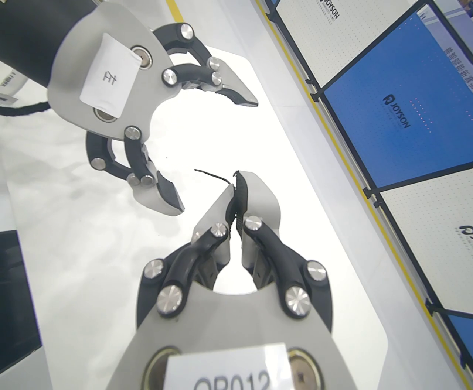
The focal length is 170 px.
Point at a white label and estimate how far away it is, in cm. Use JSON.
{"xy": [106, 84], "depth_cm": 9.4}
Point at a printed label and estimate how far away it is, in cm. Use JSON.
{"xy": [228, 365], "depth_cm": 4.4}
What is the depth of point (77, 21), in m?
0.082
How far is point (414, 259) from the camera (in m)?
1.807
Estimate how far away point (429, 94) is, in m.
1.466
